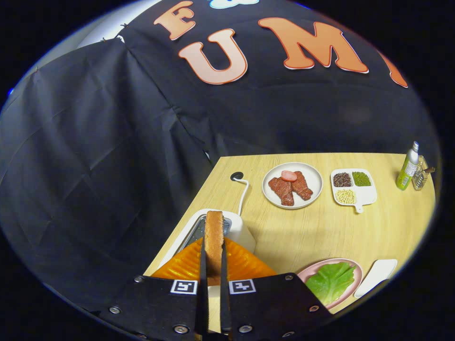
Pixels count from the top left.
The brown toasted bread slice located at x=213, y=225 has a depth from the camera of 14.3 centimetres.
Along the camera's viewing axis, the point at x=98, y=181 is 52.6 centimetres out.
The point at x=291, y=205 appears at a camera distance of 43.1 centimetres.
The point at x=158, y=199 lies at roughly 82.2 centimetres from the camera.
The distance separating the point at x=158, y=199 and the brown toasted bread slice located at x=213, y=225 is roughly 79.0 centimetres.
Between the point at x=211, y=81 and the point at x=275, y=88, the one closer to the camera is the point at x=275, y=88.
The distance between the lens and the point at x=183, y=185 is 96.2 centimetres.
